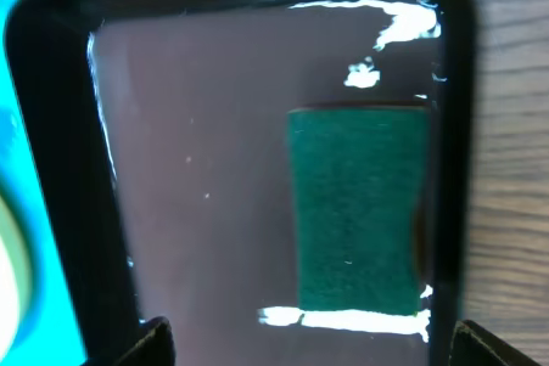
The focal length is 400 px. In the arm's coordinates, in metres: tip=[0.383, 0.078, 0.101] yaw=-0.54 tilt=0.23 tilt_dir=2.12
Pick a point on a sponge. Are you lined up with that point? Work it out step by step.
Sponge: pixel (358, 146)
Spot straight below the gripper: (348, 220)
Offset right in the picture ≈ 0.003 m
Offset up in the picture ≈ 0.032 m
Picture right, in the arm's axes = (cos(yaw), sin(yaw)) = (cos(-0.54), sin(-0.54)) = (0.858, -0.514)
Picture up, in the arm's axes = (-sin(yaw), cos(yaw)) = (0.514, 0.858)
Move = offset right * picture right + offset up * picture up = 0.003 * (0.858, -0.514) + 0.032 * (0.514, 0.858) = (0.019, 0.026) m
Goal = tip + move = (0.383, 0.078) + (0.019, 0.026) = (0.402, 0.104) m
Distance to move = sqrt(0.019^2 + 0.026^2) = 0.032 m
Lined up (within 0.02 m)? 0.032 >= 0.02, so no
